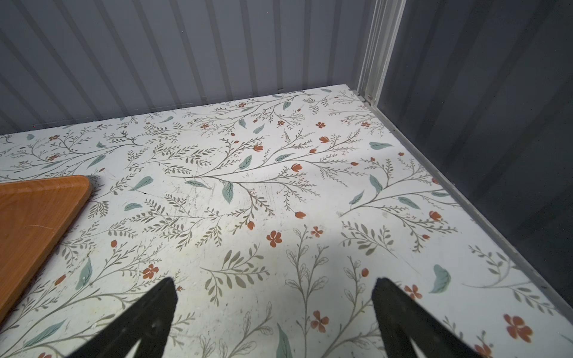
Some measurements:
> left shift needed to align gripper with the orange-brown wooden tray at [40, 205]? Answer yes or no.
Yes
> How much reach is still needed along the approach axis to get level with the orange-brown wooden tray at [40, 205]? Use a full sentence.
The axial distance from the jaws to the orange-brown wooden tray at [40, 205] is 147 millimetres.
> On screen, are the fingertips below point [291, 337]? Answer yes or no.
No.
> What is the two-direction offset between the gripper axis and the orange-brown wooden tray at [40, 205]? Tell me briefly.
You'd move 304 millimetres to the left and 58 millimetres down.
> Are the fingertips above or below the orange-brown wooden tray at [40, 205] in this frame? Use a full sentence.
The fingertips appear below the orange-brown wooden tray at [40, 205] in the frame.
